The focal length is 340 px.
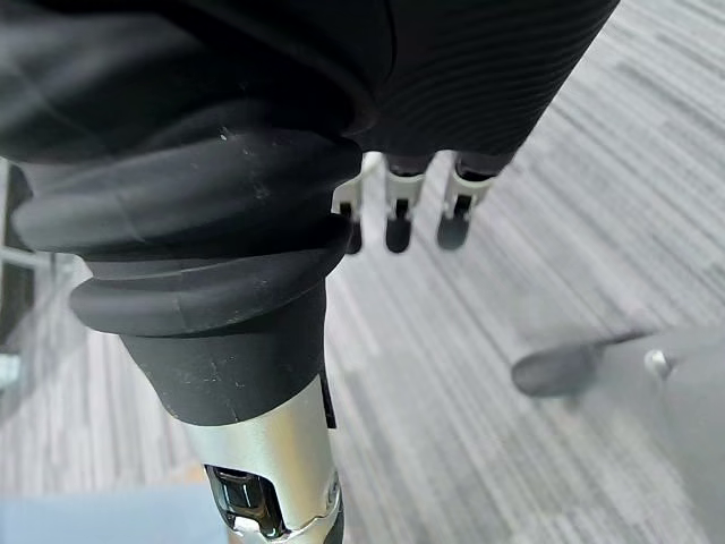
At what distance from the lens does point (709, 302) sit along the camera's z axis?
426mm

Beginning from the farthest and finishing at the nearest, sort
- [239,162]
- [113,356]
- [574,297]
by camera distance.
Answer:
[113,356]
[574,297]
[239,162]

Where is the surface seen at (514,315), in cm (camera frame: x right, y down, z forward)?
(24.6, 4.3, 52.4)

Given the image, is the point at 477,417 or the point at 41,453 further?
the point at 41,453

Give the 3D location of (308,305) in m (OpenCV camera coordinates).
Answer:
(-0.009, 0.004, 0.068)

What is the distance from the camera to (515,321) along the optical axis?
20.49 inches

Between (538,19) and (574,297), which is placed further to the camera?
(574,297)

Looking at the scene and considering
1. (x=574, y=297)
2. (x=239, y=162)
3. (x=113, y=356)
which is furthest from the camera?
(x=113, y=356)

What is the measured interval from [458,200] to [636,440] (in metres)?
0.484

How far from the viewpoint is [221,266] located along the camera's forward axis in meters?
0.051

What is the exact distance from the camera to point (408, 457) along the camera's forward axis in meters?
0.544

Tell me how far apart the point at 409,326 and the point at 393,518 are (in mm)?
299

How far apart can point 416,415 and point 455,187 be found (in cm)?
49.1

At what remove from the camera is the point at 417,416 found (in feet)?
1.808

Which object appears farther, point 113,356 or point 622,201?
point 113,356

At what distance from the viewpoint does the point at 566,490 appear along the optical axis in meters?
0.448

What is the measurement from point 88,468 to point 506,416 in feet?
3.810

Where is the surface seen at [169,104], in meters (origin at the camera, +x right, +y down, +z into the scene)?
(-0.021, -0.021, 0.039)

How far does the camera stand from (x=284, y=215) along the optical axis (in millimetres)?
51

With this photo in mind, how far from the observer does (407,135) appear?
75 mm

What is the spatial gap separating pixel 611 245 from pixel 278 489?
57.9 cm

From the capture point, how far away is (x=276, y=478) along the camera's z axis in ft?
0.258

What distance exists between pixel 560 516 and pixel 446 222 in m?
0.493
